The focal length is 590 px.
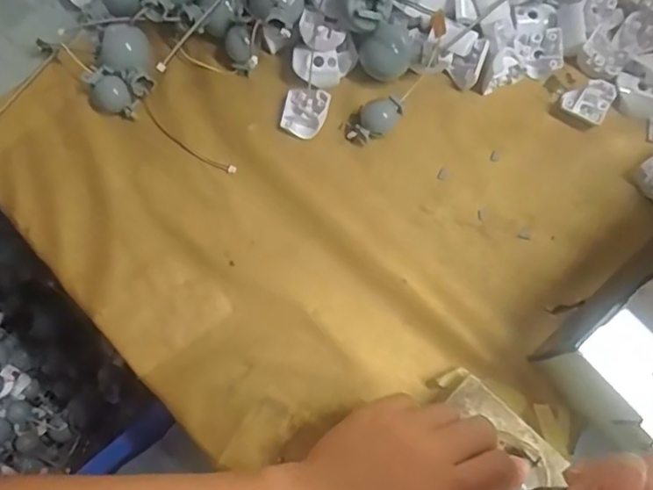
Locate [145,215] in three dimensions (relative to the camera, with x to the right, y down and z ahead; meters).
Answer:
(-0.123, -0.020, 0.401)

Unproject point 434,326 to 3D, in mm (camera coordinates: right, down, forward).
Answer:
(70, 52, 382)

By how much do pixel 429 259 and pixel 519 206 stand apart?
0.076 m

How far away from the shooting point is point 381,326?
0.381 m

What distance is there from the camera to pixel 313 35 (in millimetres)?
410

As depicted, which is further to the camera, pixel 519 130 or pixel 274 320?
pixel 519 130

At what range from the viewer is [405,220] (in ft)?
1.315

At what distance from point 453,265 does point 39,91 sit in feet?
1.068

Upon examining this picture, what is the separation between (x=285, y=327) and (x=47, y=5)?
317mm

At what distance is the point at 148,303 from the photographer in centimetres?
39.0

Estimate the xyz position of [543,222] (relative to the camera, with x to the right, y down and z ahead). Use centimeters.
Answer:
(14.9, -1.5, 40.6)

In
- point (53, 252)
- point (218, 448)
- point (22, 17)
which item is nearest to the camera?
point (218, 448)

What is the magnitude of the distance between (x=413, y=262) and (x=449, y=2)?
19.2cm

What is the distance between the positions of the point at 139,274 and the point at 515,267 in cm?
25.0

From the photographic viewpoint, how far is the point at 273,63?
0.436 m

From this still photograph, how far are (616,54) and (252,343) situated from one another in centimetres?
33.6

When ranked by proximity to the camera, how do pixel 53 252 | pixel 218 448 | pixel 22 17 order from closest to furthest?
pixel 218 448 → pixel 53 252 → pixel 22 17

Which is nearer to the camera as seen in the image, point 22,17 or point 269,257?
point 269,257

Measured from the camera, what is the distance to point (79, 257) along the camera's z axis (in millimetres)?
396

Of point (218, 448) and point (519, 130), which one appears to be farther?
point (519, 130)

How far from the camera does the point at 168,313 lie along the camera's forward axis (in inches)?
15.30

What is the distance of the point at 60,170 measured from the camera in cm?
41.5

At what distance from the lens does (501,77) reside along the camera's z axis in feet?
1.398
